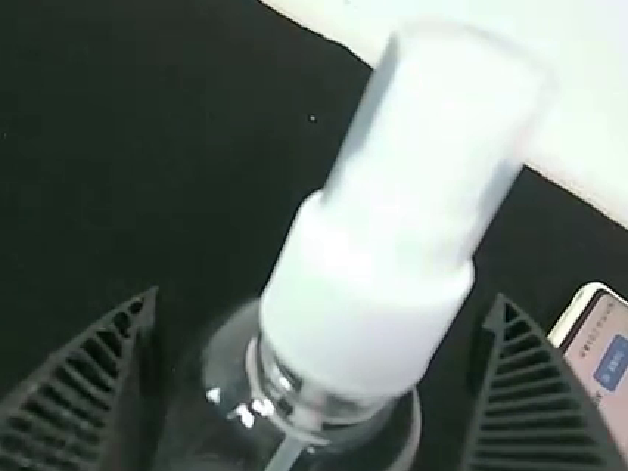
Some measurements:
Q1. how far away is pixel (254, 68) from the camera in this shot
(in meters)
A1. The depth is 0.297 meters.

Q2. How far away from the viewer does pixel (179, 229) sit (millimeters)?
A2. 228 millimeters, roughly.

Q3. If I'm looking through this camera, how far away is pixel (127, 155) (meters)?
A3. Around 0.241 meters.

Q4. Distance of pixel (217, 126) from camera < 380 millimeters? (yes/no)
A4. Yes.

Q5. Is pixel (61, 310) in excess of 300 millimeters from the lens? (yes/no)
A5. No.

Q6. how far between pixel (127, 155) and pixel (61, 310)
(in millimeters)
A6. Close to 69 millimeters.

